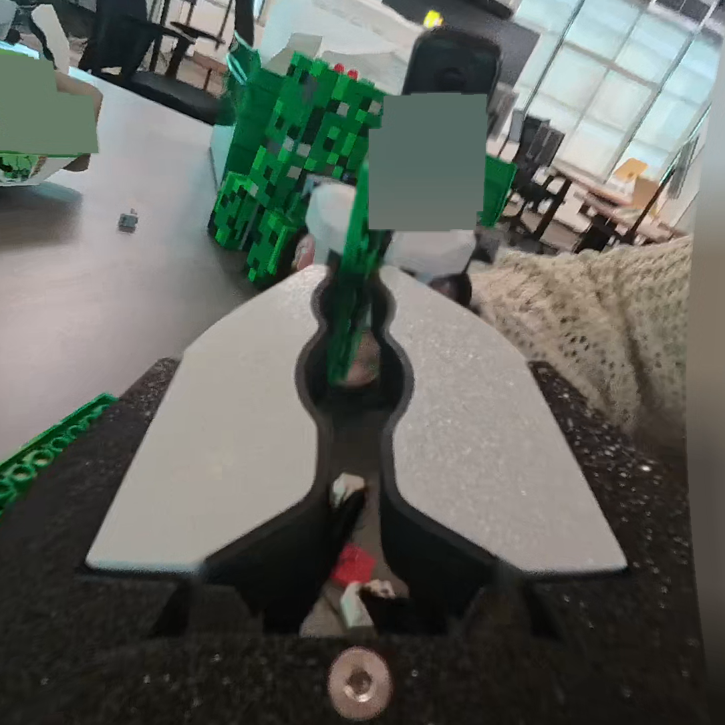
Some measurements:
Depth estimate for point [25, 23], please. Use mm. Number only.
565
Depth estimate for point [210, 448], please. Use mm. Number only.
79
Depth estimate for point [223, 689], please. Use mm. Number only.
52
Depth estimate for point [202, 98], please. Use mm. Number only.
2179
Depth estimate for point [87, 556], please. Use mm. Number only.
66
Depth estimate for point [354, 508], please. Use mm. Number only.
221
